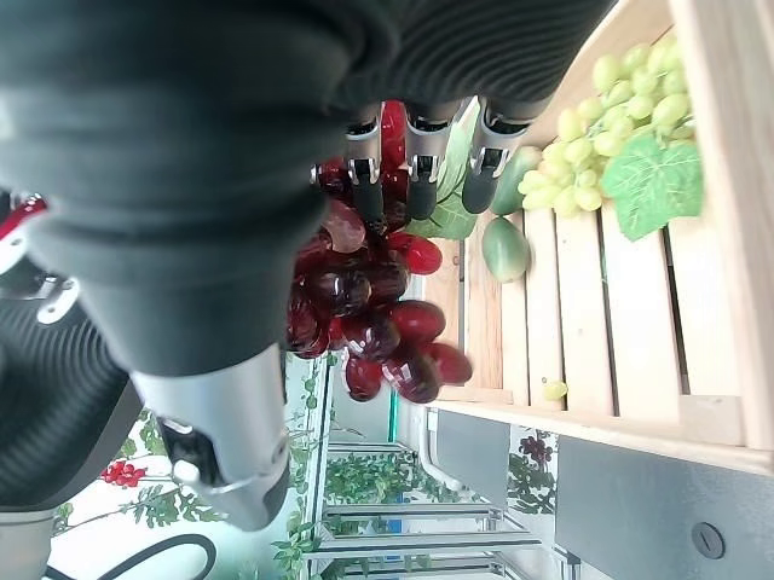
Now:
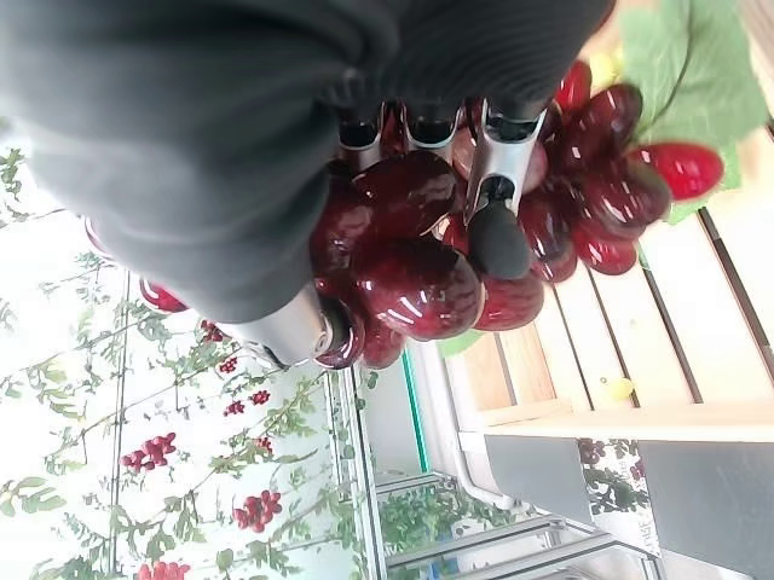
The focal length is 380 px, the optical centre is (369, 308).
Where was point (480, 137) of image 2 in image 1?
on the gripper
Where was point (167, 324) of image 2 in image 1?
hidden
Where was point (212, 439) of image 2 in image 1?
hidden
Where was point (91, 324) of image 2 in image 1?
hidden
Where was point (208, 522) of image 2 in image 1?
hidden
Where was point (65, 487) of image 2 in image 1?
hidden
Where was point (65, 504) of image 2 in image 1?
hidden
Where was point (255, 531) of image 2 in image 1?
hidden
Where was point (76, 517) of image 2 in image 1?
hidden
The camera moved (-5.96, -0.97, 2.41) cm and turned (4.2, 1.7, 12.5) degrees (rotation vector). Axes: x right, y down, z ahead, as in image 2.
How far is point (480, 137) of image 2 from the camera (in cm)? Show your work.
Same point in image 1: it moves with the camera, so can't triangulate
Depth by eye ~ 11.3 cm
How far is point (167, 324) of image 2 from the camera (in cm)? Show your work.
Same point in image 1: hidden, so can't triangulate
Depth by eye ~ 90.8 cm
